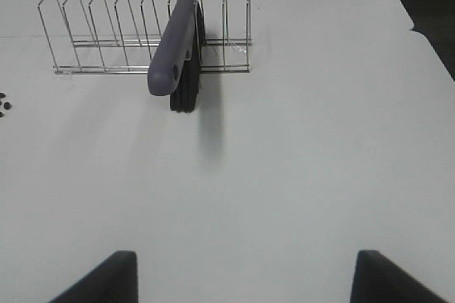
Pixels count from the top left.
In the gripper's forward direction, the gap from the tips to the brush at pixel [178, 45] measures 36.9 cm.
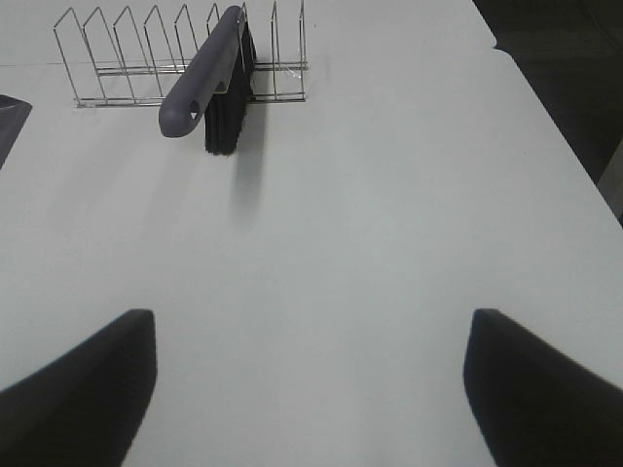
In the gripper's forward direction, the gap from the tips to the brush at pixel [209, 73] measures 35.7 cm.
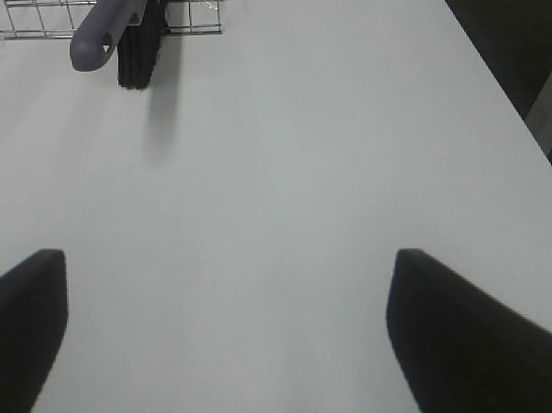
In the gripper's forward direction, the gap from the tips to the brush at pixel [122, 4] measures 35.7 cm.
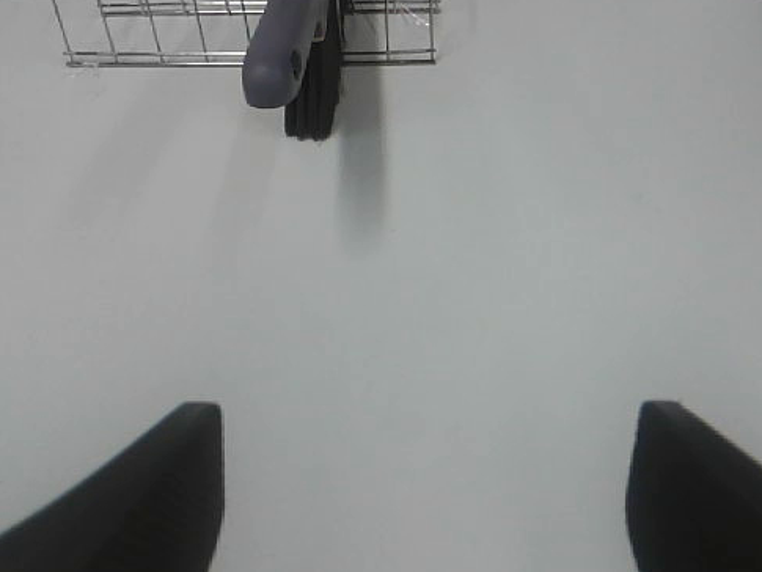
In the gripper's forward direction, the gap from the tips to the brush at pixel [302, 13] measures 37.2 cm.
